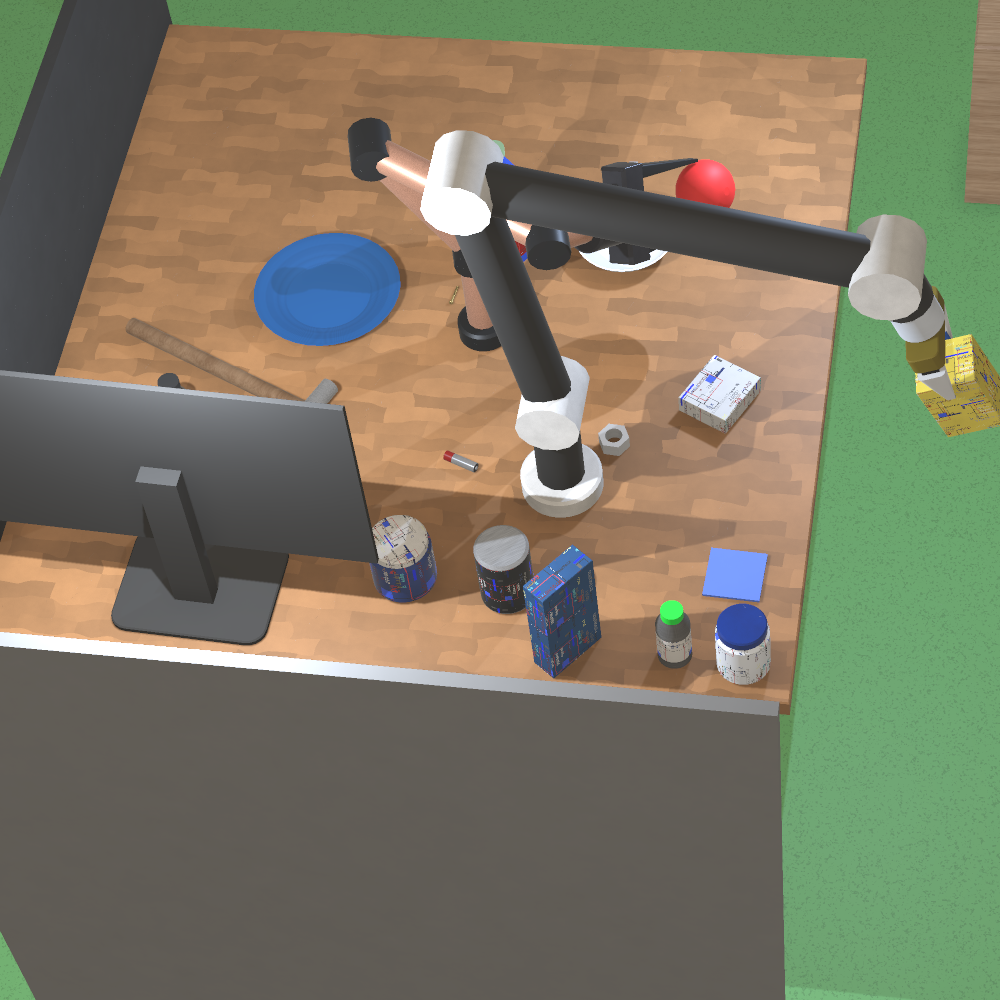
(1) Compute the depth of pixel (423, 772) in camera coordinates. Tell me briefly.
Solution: Roughly 343 centimeters from the viewpoint.
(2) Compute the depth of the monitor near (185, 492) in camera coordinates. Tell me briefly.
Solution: Roughly 355 centimeters from the viewpoint.
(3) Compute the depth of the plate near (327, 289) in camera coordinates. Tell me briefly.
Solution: Roughly 405 centimeters from the viewpoint.
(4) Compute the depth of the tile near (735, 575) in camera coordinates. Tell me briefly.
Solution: Roughly 368 centimeters from the viewpoint.
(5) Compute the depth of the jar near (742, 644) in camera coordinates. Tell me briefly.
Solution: Roughly 351 centimeters from the viewpoint.
